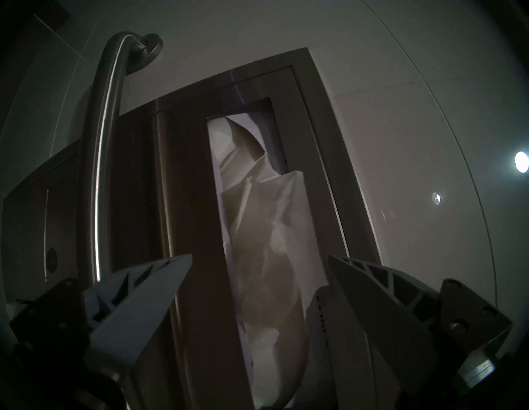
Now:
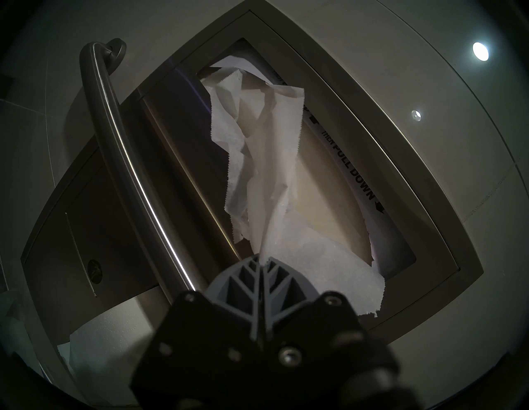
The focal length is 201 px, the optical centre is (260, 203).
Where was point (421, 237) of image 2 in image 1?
[353, 392]
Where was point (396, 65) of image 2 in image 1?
[420, 198]
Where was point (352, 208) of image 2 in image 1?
[302, 334]
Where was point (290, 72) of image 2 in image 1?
[299, 162]
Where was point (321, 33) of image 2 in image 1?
[354, 127]
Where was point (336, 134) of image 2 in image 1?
[317, 254]
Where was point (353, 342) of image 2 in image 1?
on the gripper
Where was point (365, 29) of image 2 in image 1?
[407, 139]
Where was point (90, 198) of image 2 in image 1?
[70, 191]
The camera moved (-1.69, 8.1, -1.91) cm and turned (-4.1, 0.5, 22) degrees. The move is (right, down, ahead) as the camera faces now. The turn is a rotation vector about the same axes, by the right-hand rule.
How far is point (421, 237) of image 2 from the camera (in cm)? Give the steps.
Same point in image 1: (353, 392)
Lens distortion: too large to triangulate
Estimated depth ≈ 17.2 cm
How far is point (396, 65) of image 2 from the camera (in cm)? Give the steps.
Same point in image 1: (420, 198)
Lens distortion: too large to triangulate
Estimated depth ≈ 18.8 cm
